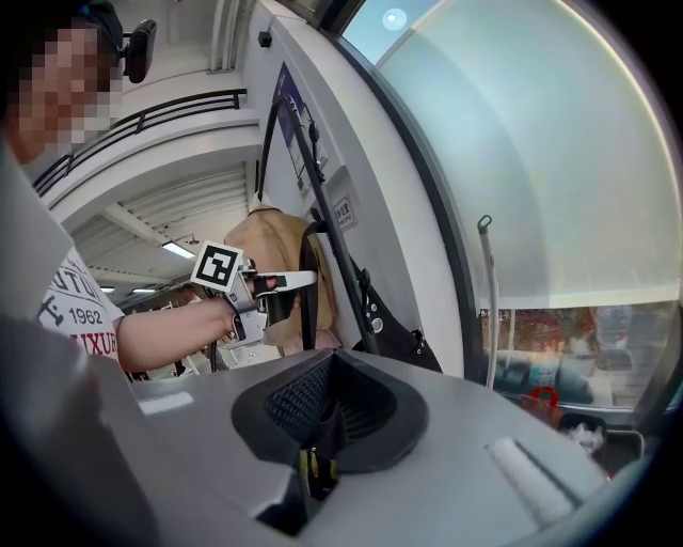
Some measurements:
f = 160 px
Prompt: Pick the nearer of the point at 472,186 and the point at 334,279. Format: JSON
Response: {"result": "point at 472,186"}

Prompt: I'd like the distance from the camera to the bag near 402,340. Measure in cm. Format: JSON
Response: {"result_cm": 35.2}

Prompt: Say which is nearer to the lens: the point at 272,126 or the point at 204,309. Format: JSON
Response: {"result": "point at 204,309"}

